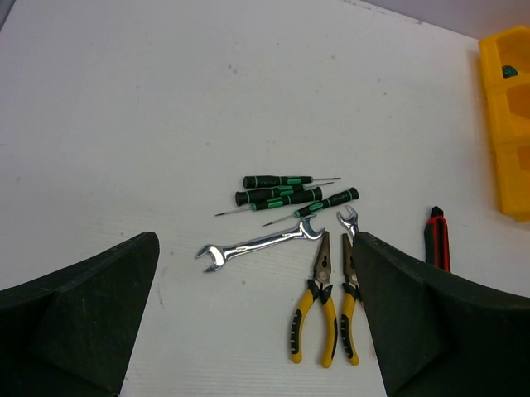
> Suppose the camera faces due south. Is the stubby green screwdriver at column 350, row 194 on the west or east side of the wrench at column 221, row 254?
west
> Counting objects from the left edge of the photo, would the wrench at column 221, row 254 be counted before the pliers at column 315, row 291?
yes
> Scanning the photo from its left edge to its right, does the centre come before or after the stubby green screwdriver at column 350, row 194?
before
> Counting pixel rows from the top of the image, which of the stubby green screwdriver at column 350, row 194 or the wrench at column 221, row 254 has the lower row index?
the stubby green screwdriver
